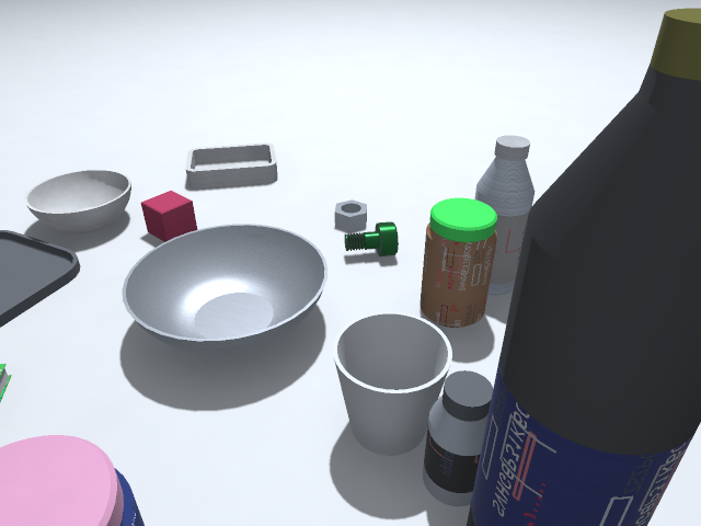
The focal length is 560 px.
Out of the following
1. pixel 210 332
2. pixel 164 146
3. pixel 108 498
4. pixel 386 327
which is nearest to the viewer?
pixel 108 498

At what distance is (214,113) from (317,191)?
384mm

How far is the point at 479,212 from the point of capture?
1.594 ft

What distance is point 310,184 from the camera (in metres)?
0.78

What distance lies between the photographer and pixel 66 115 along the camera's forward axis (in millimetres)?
1027

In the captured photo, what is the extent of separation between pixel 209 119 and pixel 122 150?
7.06 inches

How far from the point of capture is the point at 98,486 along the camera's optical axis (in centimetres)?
21.6

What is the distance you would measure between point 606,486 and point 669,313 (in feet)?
0.30

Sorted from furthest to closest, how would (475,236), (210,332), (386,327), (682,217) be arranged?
1. (210,332)
2. (475,236)
3. (386,327)
4. (682,217)

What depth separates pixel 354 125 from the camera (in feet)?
3.21

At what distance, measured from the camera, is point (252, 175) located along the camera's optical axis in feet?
2.54

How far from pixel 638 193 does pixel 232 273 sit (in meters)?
0.45

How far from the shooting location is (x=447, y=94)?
3.689 feet

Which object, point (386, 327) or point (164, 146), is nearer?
point (386, 327)

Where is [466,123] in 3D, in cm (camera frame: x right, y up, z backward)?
(20.5, 24.8, -98.7)

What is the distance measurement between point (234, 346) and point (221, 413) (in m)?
0.05

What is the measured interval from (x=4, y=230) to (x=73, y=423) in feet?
1.10

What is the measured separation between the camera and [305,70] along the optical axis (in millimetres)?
1277

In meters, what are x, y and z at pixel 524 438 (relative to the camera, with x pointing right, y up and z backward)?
(0.078, -0.079, -0.249)

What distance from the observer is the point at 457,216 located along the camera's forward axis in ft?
1.57

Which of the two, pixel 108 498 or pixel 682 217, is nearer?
pixel 682 217

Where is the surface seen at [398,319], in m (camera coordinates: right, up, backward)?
(0.036, -0.043, -0.421)
